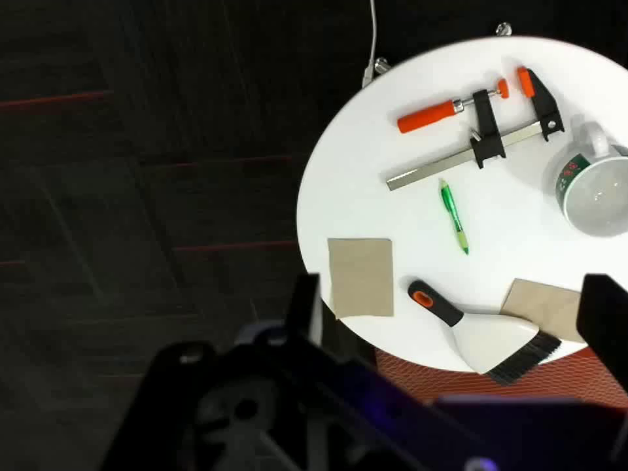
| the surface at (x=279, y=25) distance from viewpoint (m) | 1.25 |
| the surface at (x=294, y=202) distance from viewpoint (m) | 1.52 |
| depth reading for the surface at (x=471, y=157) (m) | 0.67 |
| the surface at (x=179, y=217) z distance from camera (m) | 1.62 |
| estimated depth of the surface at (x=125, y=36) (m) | 1.33 |
